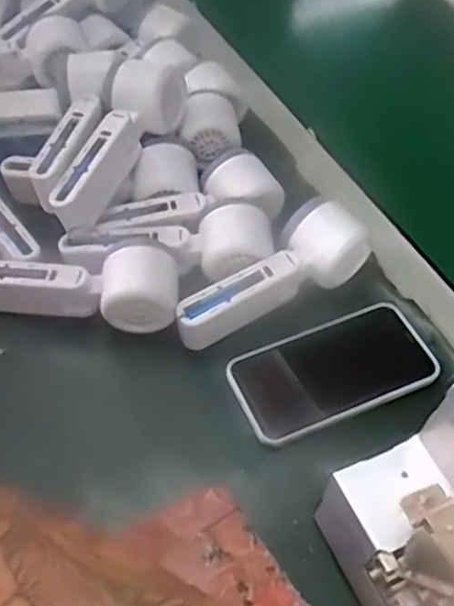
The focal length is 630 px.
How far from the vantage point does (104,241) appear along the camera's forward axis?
484 millimetres

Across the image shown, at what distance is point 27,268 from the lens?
45.8 cm

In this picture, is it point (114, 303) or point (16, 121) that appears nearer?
point (114, 303)

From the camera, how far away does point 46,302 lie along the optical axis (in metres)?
0.465

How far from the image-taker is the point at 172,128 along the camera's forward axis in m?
0.521

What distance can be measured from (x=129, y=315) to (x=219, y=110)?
221mm

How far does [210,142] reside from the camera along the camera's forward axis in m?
0.539

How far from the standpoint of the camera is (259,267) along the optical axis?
47.4 centimetres

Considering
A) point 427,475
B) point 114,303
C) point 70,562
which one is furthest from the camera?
point 114,303

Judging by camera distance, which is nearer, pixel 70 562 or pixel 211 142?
pixel 70 562

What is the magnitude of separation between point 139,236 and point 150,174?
0.065m

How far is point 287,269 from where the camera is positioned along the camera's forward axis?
47.4 cm

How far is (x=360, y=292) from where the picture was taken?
1.638 ft

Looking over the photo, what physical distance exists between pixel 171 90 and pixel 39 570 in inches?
15.19

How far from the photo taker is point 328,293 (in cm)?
50.0

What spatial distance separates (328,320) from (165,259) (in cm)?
13.3

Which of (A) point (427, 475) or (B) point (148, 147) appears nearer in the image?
(A) point (427, 475)

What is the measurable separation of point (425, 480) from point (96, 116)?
0.352 metres

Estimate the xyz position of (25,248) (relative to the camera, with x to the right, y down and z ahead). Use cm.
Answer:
(-15.5, -4.2, 47.7)

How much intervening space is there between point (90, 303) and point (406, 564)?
0.274 m

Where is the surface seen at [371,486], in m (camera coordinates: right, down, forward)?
(0.078, 0.099, 0.341)

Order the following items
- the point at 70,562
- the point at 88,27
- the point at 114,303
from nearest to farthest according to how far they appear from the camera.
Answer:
the point at 70,562 < the point at 114,303 < the point at 88,27

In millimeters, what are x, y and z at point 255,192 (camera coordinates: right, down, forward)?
(23, -90, 517)
